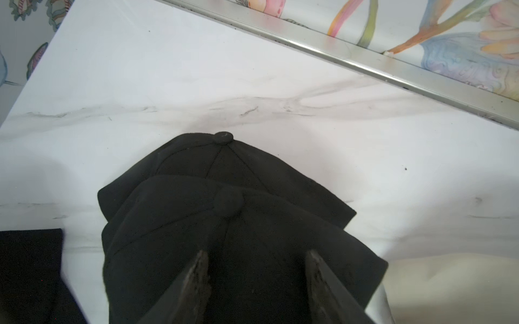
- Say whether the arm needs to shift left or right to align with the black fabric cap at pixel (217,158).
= left
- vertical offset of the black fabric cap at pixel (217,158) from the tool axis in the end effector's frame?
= up by 3.1 cm
